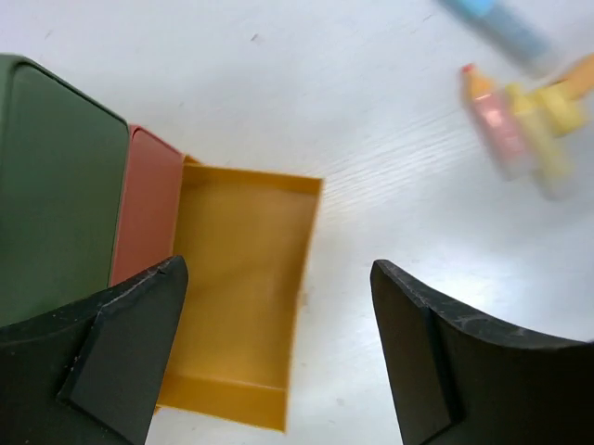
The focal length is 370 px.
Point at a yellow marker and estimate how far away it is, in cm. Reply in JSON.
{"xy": [555, 166], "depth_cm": 31.4}
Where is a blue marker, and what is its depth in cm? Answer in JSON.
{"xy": [531, 48], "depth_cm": 31.7}
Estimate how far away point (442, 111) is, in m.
0.32
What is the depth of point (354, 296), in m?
0.32
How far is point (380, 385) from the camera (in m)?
0.32
